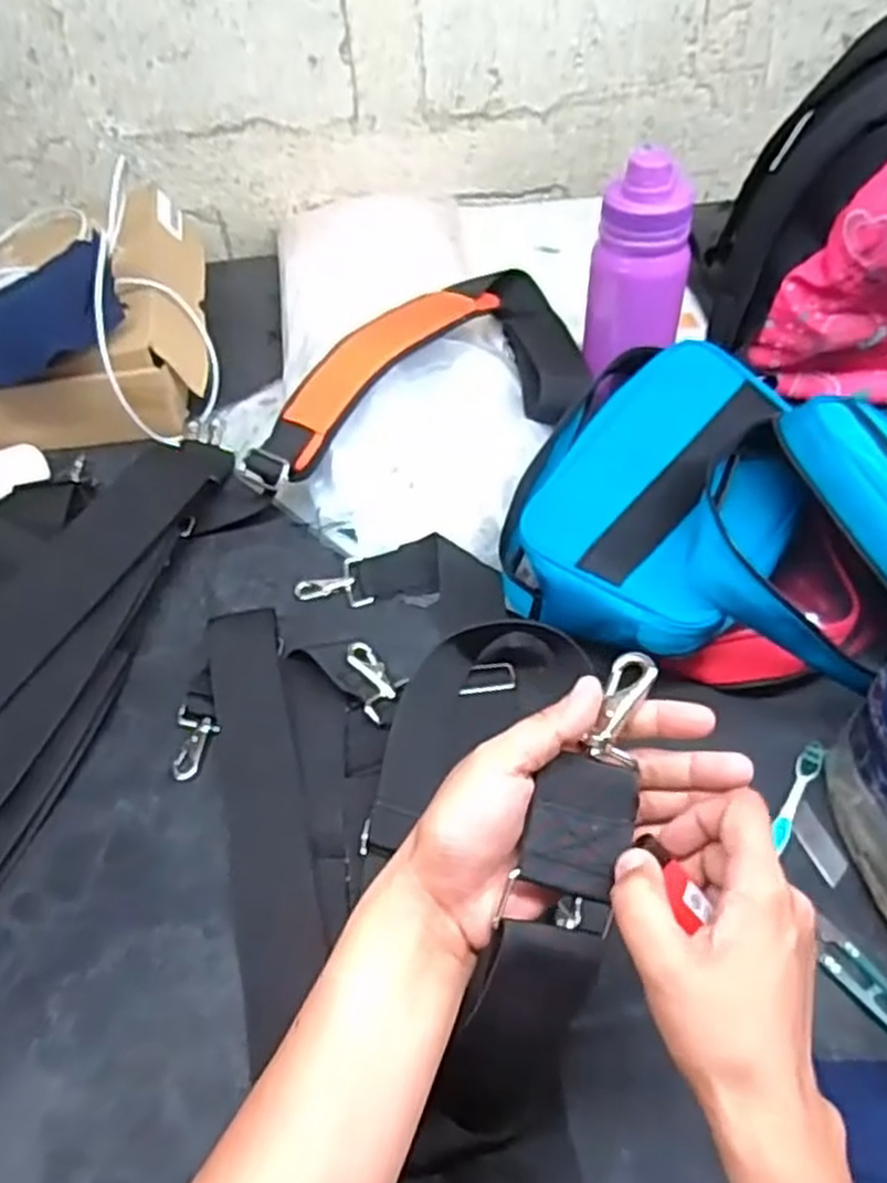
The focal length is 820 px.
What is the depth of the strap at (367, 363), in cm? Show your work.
Opposite edges: (244, 460), (590, 375)
True span ≈ 32.0 cm
Span in the image = √((590 − 244)² + (460 − 375)²) = 356 px
Depth = focal length × true span ÷ span in the image = 820 × 32.0 ÷ 356 = 73.7 cm
